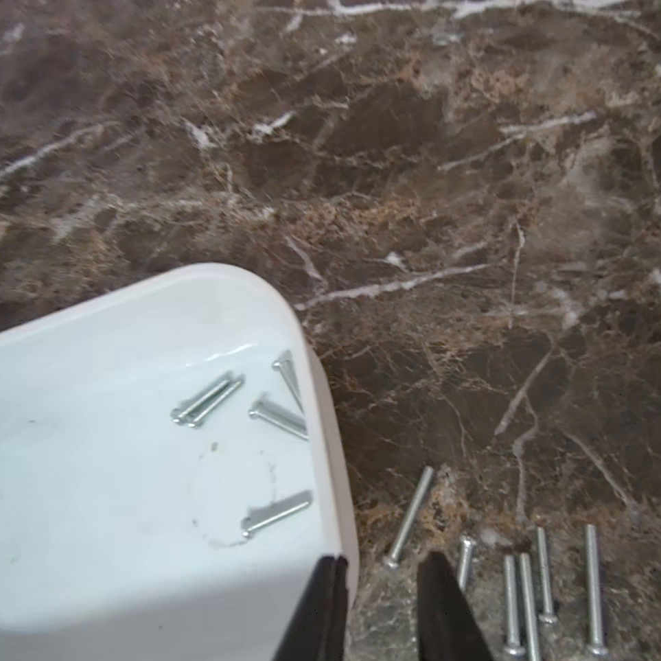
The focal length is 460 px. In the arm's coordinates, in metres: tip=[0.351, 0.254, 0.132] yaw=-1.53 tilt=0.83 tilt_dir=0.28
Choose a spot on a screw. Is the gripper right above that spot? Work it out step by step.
Screw: pixel (426, 477)
Spot straight below the gripper: (443, 538)
Offset right in the image ≈ -0.006 m
Offset up in the image ≈ 0.024 m
Image right, in the arm's axes = (cos(yaw), sin(yaw)) = (cos(-1.53), sin(-1.53)) = (0.041, -0.999)
Image up, in the arm's axes = (-sin(yaw), cos(yaw)) = (0.999, 0.041)
Move = offset right × image right + offset up × image up = -0.006 × (0.041, -0.999) + 0.024 × (0.999, 0.041) = (0.024, 0.007) m
New position = tip + move = (0.351, 0.254) + (0.024, 0.007) = (0.375, 0.261) m
Distance to move = √(0.024² + 0.007²) = 0.025 m
Lined up (within 0.02 m)? 0.025 ≥ 0.02, so no
